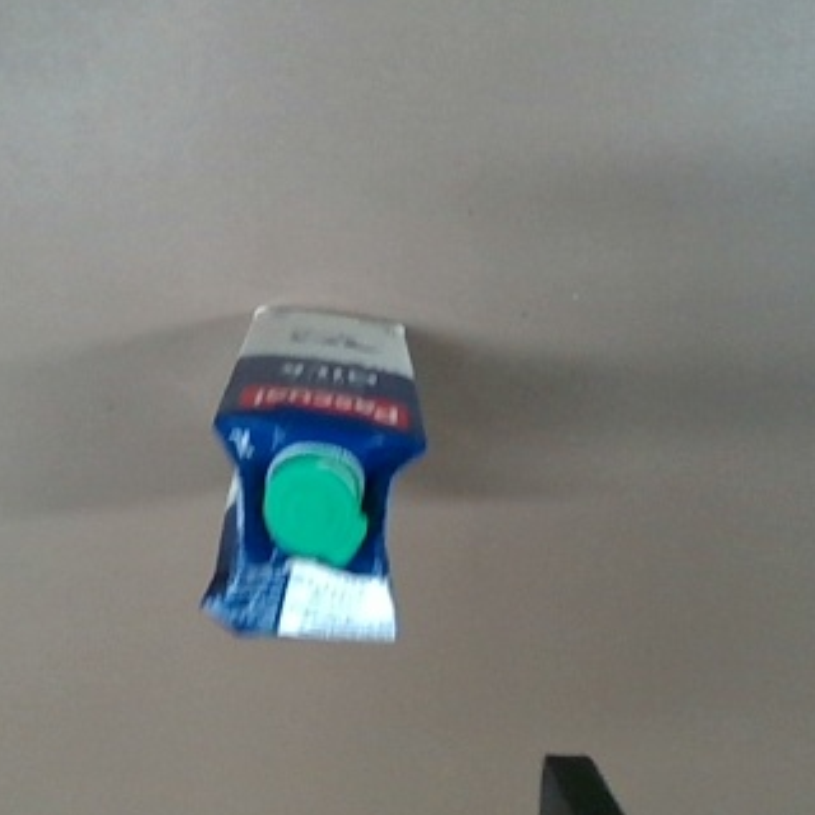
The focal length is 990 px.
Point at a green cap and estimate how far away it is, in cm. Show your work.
Pixel: (311, 505)
Edges: (315, 446), (315, 561)
Apparent span = 561 − 446 = 115 px
Physical span ≈ 3.7 cm
Distance = focal length × physical span / apparent span = 990 × 3.7 / 115 = 31.9 cm
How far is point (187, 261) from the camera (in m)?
0.49
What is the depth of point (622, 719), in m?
0.57
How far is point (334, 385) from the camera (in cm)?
35.8
